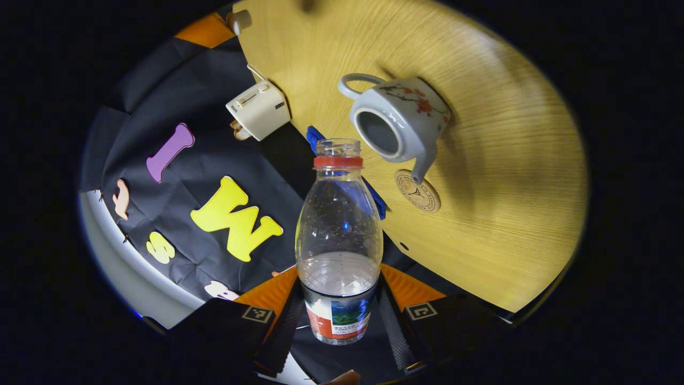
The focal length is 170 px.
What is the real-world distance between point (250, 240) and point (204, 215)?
0.257 metres

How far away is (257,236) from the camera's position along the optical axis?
25.49 inches

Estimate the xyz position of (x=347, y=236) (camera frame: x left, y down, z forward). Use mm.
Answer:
(-3, 27, 92)

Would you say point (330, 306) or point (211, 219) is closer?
point (330, 306)

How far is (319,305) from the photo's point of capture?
93 mm

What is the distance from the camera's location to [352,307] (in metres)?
0.091

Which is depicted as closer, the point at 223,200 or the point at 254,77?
the point at 254,77

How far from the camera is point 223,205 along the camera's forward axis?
587 millimetres

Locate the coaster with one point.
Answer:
(418, 191)

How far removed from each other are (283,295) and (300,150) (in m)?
0.623

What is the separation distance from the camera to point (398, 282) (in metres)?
0.099

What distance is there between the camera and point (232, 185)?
0.582 meters

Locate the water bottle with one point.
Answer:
(339, 240)

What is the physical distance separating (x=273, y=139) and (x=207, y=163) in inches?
12.50

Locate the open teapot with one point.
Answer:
(398,120)

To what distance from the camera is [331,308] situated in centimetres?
9.0

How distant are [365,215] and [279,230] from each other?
2.124ft

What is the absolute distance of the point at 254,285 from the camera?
2.324ft

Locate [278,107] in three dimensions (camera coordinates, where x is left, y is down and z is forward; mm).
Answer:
(174, -276, 391)

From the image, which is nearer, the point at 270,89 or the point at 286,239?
the point at 270,89
